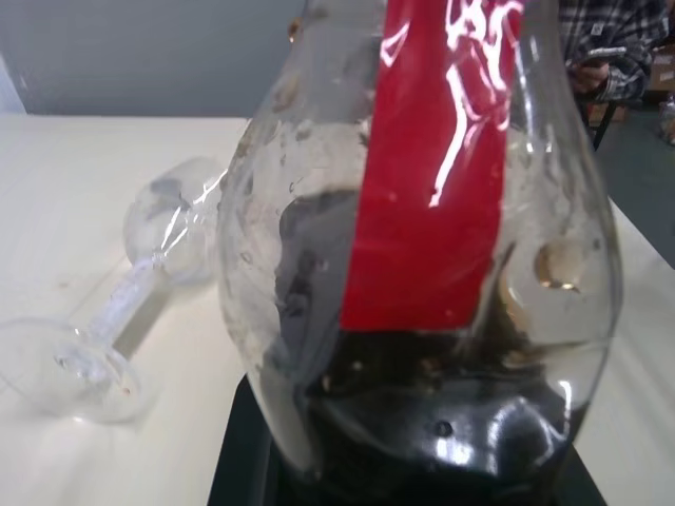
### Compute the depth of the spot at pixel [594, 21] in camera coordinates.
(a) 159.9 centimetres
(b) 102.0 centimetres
(b)

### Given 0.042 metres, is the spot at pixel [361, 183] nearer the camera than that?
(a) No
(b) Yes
(a)

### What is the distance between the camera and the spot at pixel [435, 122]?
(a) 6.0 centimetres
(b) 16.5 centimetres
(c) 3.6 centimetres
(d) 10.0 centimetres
(a)

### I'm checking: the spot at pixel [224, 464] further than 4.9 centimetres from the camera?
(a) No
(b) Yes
(b)

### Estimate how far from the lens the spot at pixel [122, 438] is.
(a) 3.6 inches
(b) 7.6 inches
(b)

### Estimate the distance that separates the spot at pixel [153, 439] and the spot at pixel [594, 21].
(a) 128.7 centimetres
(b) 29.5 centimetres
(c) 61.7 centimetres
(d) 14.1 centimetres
(a)

